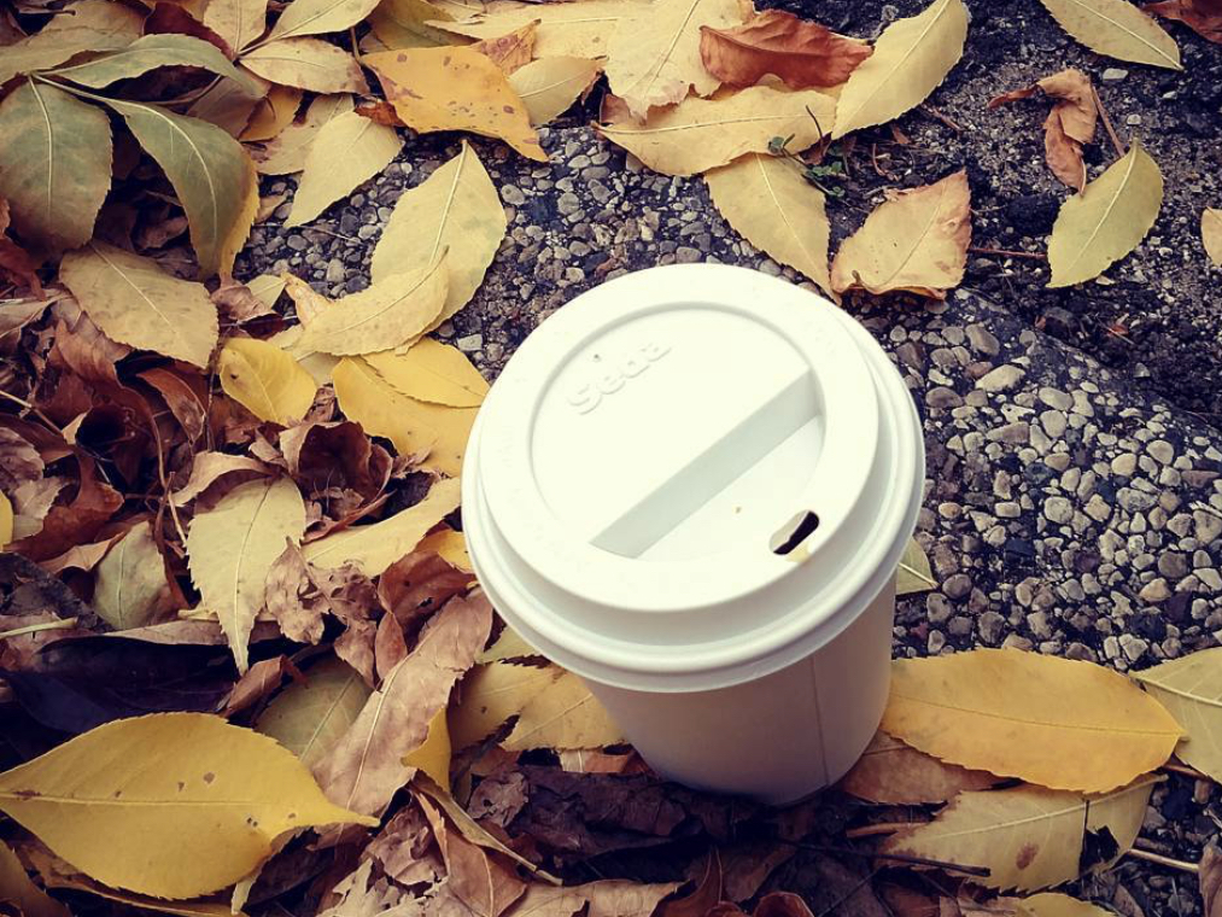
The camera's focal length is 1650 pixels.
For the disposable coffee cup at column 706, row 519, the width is 9.5 centimetres.
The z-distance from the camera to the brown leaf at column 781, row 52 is 48.7 centimetres.
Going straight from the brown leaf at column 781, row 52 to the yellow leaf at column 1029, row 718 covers 21.3 centimetres.
